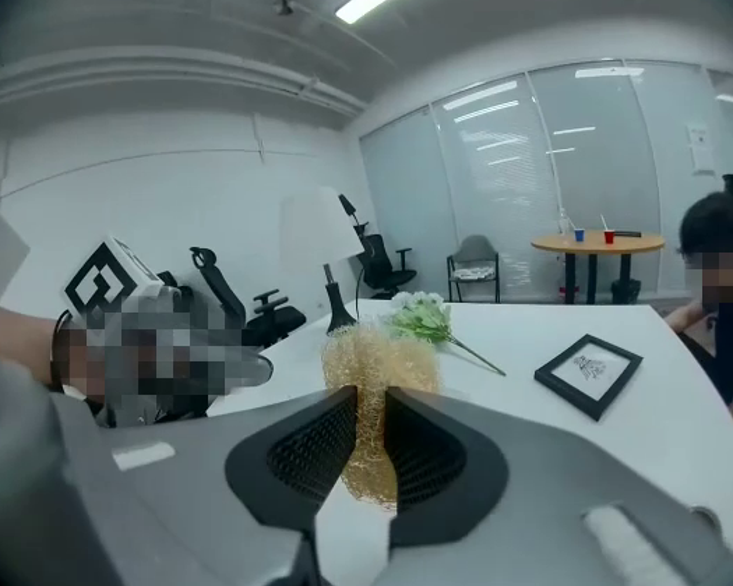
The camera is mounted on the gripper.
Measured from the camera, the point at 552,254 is 1.59m away.
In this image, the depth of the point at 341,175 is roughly 2.59m.
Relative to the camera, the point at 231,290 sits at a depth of 1.50m.
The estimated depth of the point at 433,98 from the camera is 1.73m.
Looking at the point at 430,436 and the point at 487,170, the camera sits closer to the point at 430,436.
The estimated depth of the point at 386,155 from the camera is 2.38m.
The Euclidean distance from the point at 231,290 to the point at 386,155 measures 2.33m.
